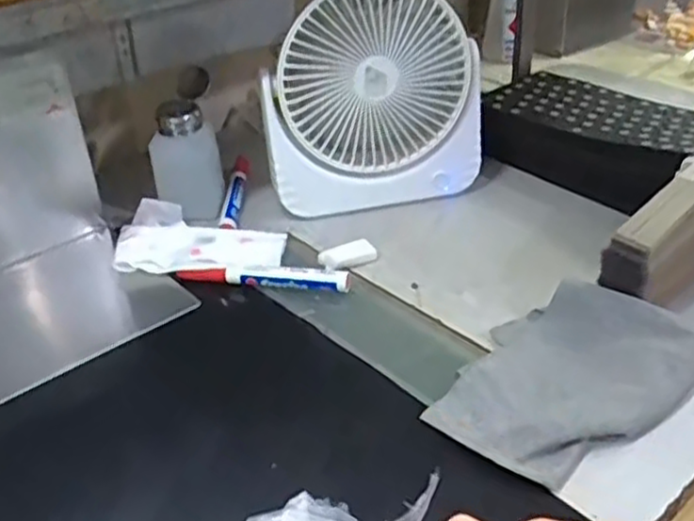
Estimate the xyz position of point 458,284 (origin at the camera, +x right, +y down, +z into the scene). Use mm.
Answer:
(90, 20, 595)

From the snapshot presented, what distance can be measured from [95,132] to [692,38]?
0.956m

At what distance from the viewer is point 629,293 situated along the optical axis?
527 mm

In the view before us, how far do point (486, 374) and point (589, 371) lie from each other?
0.065 metres

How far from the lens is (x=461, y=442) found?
44.1 centimetres

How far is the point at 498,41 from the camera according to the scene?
1.050m

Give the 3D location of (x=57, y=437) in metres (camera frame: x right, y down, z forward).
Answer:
(-0.189, 0.116, 0.485)

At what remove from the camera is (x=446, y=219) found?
2.234ft

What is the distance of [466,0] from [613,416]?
78.2 cm

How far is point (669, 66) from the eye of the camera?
108.2 centimetres

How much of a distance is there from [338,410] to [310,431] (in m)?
0.025

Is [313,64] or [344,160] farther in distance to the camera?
[344,160]

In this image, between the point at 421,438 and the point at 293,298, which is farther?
the point at 293,298

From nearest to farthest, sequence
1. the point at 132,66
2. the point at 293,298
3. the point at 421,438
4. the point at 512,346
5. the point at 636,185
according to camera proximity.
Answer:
the point at 421,438 → the point at 512,346 → the point at 293,298 → the point at 636,185 → the point at 132,66

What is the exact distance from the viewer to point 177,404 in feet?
1.611

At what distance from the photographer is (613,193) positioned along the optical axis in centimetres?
67.4

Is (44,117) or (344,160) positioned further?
(344,160)

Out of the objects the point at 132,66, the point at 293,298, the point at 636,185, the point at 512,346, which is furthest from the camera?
the point at 132,66

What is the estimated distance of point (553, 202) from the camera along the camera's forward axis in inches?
27.60

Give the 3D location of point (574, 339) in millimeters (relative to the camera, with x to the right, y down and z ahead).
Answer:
(154, 53, 498)

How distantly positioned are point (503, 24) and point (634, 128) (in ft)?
1.361

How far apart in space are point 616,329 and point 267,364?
0.240 m

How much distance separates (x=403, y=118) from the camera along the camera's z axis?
660 millimetres
